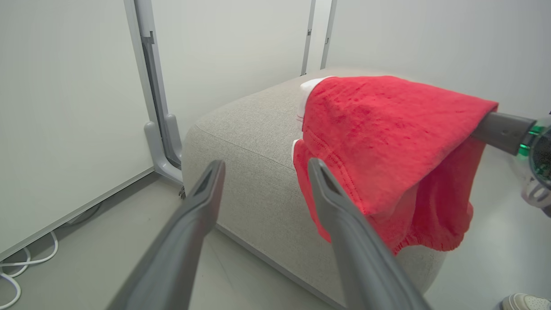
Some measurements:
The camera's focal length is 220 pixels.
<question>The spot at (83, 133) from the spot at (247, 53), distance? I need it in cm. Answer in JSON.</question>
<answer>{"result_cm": 70.0}</answer>
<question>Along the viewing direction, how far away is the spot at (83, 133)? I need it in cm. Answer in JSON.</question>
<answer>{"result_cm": 54.5}</answer>
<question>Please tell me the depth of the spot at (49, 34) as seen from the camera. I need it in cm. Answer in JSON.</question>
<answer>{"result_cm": 42.3}</answer>
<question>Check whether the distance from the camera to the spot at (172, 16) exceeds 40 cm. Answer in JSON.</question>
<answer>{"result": true}</answer>
